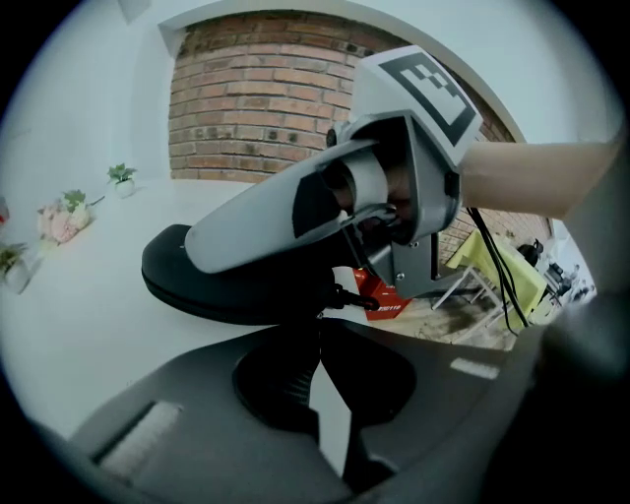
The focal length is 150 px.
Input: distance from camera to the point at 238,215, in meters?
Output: around 0.067 m
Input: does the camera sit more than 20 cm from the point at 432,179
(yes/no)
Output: no
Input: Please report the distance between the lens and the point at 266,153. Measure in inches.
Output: around 19.5 in
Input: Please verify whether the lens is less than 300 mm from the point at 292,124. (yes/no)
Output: no
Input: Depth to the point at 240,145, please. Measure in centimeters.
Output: around 46.5 cm
